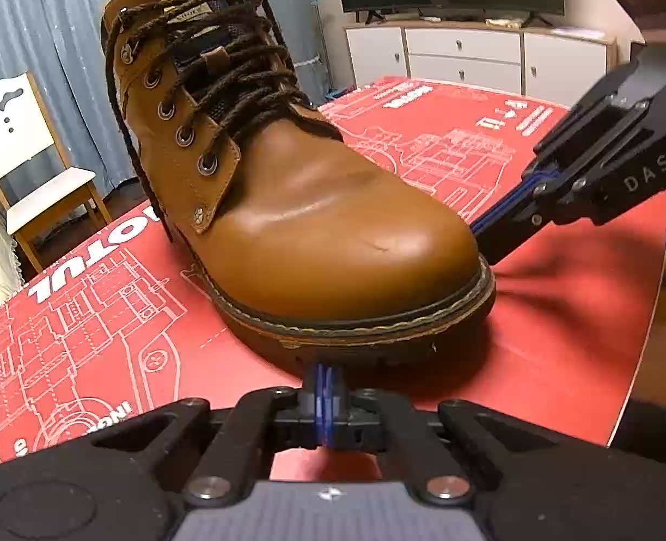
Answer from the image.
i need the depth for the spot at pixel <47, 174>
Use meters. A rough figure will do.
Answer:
The camera is 1.79 meters from the spot at pixel <47, 174>.
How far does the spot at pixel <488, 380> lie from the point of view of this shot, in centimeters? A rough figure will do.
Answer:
Looks like 16 centimeters.
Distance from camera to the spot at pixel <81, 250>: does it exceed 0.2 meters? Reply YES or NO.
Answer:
YES
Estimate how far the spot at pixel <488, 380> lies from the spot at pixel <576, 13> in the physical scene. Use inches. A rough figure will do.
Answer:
Close to 79 inches.
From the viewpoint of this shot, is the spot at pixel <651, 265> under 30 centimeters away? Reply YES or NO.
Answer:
YES
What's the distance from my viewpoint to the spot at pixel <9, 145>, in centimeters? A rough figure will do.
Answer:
It's about 129 centimeters away.
